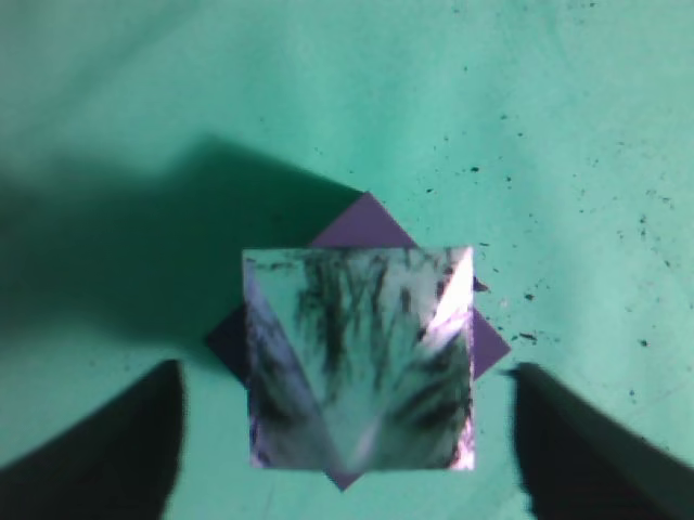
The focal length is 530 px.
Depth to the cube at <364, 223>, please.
158 mm
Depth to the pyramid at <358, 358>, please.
118 mm
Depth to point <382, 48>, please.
210 mm
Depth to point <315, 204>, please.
211 mm
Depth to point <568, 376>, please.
211 mm
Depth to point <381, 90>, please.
210 mm
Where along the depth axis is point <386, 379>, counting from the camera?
118 mm
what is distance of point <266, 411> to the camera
121 mm
